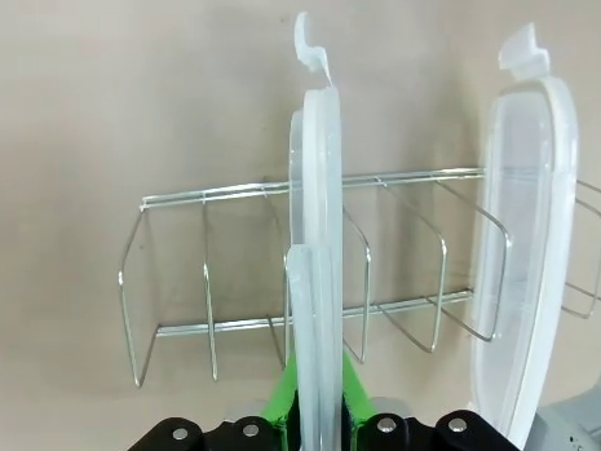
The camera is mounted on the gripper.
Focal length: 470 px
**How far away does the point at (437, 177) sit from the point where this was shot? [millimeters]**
306mm from the camera.

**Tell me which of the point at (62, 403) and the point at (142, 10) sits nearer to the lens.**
The nearer one is the point at (142, 10).

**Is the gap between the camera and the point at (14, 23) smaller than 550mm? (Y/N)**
Y

